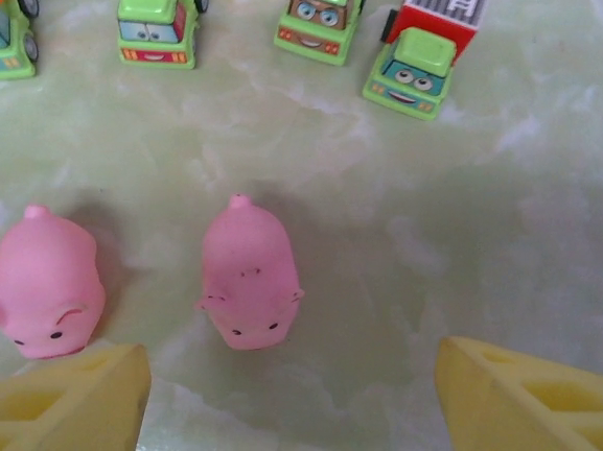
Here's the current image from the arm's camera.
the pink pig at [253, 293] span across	3 centimetres.
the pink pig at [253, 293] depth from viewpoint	12 centimetres.
